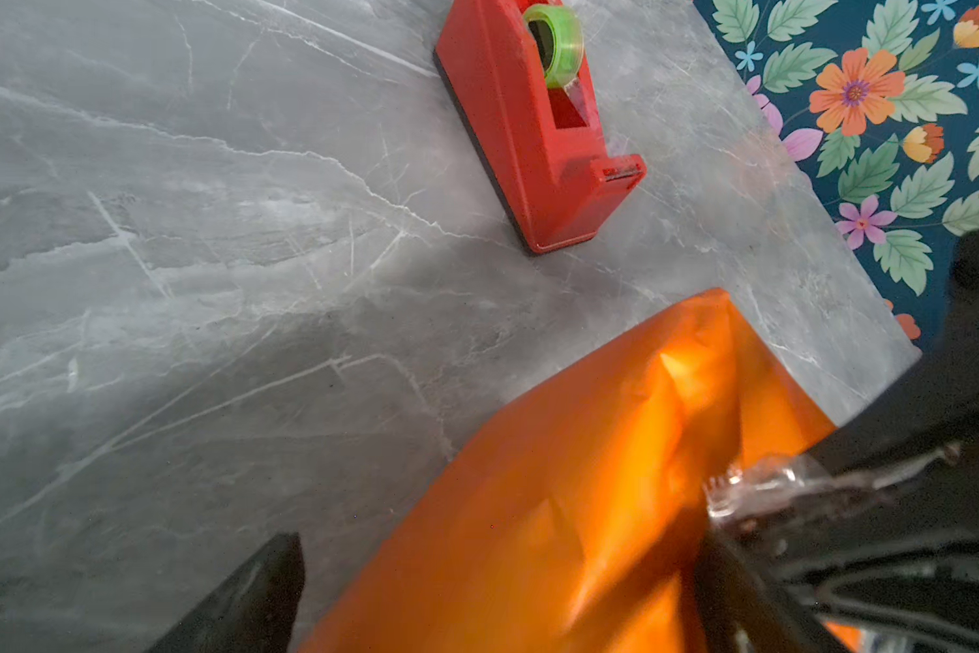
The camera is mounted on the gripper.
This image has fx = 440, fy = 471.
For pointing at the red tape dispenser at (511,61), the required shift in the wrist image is up.
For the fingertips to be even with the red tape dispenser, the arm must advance eight inches.
